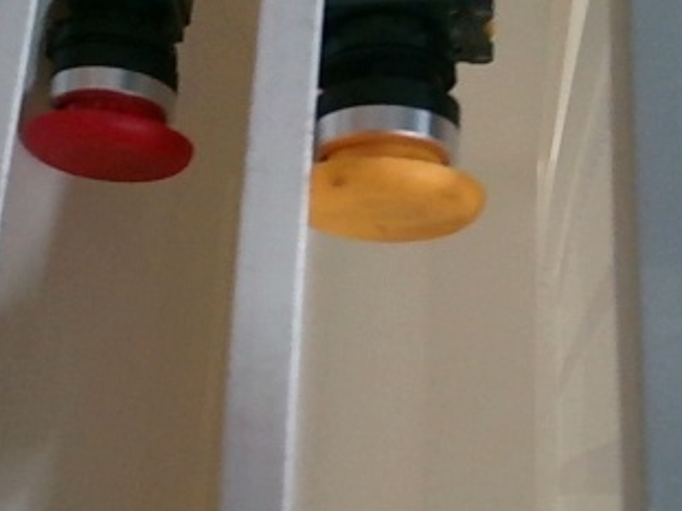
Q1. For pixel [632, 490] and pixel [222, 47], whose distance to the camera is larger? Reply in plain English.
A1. Pixel [222, 47] is the more distant one.

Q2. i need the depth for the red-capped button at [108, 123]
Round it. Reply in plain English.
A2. I'd say 18 centimetres.

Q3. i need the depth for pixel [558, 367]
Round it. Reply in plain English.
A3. 25 centimetres or so.

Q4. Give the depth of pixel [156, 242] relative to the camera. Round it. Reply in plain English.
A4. About 20 centimetres.

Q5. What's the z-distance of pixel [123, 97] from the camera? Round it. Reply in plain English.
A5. 18 centimetres, roughly.

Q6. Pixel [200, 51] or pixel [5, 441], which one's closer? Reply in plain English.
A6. Going with pixel [5, 441].

